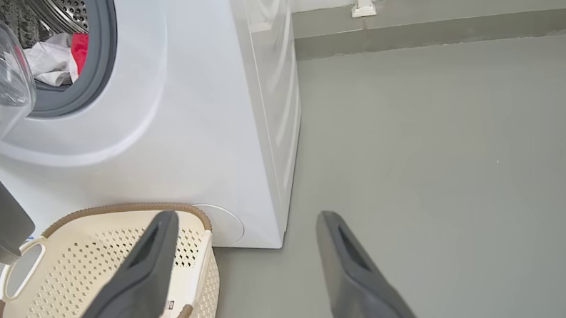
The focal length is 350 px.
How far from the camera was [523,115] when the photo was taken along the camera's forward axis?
33.72 inches

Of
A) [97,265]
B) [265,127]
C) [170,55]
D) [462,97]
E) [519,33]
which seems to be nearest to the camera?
[170,55]

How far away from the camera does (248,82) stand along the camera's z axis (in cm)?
41.9

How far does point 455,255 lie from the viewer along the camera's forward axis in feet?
1.918

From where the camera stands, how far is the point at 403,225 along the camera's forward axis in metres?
0.646

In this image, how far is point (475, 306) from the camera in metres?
0.513

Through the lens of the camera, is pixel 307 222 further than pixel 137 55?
Yes

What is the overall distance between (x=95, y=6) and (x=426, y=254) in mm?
592

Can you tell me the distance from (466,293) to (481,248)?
0.094 m

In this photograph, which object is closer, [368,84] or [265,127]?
[265,127]

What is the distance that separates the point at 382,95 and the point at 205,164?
66.8cm

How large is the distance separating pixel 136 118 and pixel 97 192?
0.179m

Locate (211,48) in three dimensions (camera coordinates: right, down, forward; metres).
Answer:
(-0.079, -0.120, 0.388)

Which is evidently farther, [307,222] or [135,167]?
[307,222]

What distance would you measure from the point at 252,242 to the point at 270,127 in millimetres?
210

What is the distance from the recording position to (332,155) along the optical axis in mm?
836

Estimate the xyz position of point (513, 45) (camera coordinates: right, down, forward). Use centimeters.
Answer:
(66.4, -32.4, 112.3)

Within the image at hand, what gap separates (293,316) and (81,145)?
0.429 meters

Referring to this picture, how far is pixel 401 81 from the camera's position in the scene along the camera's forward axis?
1.054m

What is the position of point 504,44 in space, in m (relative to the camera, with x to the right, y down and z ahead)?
(0.647, -0.334, 1.141)

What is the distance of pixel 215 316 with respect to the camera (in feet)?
1.693

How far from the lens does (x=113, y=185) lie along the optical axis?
1.781 feet

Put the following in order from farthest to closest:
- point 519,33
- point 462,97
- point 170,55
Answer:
point 519,33
point 462,97
point 170,55
